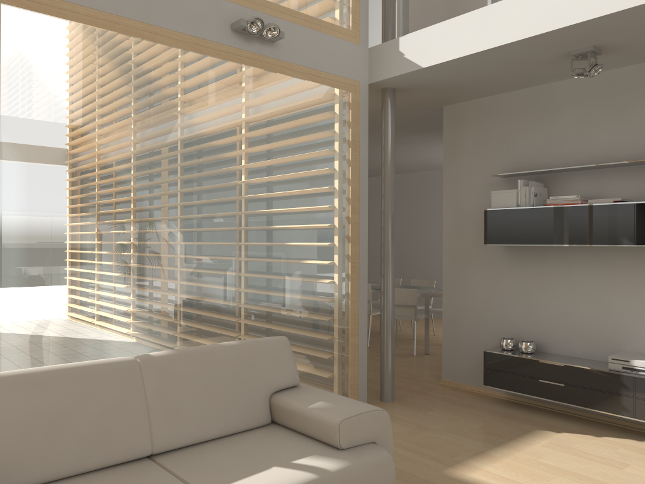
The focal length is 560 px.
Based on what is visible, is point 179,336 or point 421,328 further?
point 421,328

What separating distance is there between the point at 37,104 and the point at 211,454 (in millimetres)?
2047

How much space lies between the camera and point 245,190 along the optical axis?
388 centimetres

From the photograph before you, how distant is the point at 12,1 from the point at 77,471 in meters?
2.37

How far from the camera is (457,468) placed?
339 centimetres

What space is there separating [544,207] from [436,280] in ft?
19.3

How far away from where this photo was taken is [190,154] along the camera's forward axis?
3.60m

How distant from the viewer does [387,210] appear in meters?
4.79

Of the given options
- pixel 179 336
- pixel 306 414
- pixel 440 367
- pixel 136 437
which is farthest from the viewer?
pixel 440 367

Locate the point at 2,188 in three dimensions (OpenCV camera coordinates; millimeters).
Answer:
(-1659, -276, 2893)

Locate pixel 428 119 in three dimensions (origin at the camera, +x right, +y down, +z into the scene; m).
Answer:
(1.14, -1.32, 6.02)

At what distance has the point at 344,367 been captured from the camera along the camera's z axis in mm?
4517

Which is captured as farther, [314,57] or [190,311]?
[314,57]

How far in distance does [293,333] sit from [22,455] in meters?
2.24

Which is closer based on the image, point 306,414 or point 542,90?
point 306,414

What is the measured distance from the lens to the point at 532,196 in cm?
449

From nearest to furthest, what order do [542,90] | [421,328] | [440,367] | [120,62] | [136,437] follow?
[136,437], [120,62], [542,90], [440,367], [421,328]

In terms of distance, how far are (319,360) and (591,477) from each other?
197 centimetres

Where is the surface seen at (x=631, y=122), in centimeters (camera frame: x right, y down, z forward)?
(230, -89, 417)

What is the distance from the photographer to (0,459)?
208 centimetres

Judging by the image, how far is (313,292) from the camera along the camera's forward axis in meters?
4.29

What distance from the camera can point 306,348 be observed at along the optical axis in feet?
13.9

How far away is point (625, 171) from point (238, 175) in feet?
9.44
